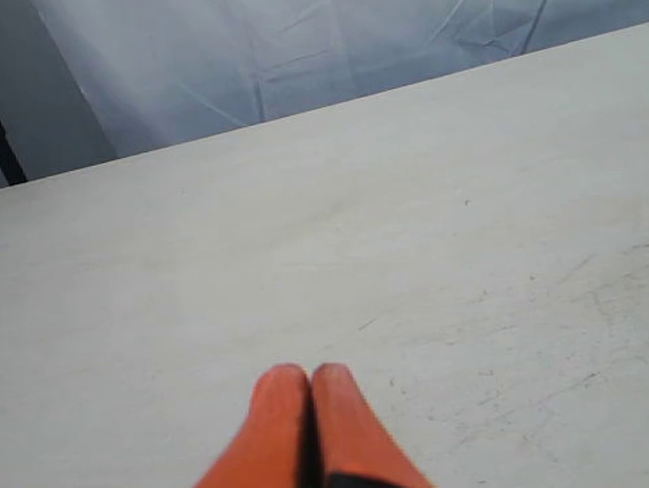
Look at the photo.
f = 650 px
Looking through the camera, the spot at x=39, y=476 is about 356 mm away.
Looking through the camera, the spot at x=305, y=48 is about 698 mm away.
Looking through the camera, the spot at x=588, y=317 is about 351 mm away.
The distance of the spot at x=443, y=287 from the spot at x=305, y=48 is about 392 mm.
The vector from the spot at x=319, y=471 to the spot at x=588, y=317 has a length of 291 mm.
Checking the spot at x=319, y=471 against the spot at x=355, y=80, the one with less depth is the spot at x=319, y=471.
The distance between the camera and the spot at x=443, y=287 comes out to 398 mm.
